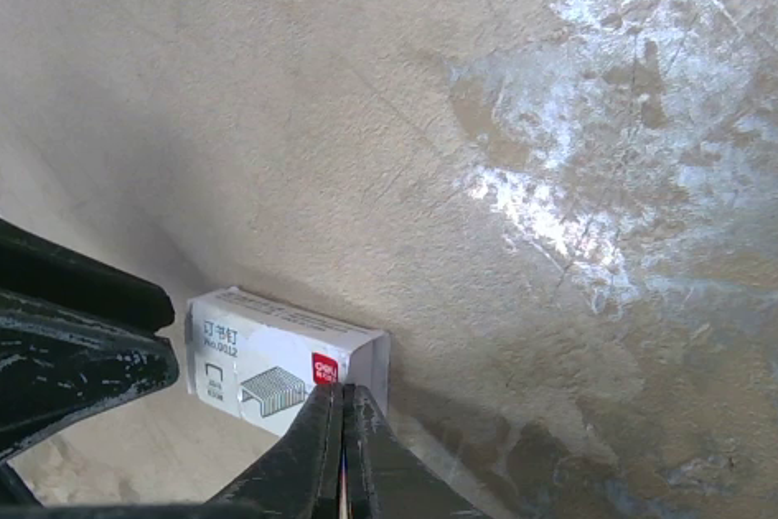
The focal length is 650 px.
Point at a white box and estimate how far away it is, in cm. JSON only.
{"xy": [259, 353], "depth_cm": 16.2}
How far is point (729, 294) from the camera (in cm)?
10.6
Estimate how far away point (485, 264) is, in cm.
13.4
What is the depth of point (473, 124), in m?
0.13
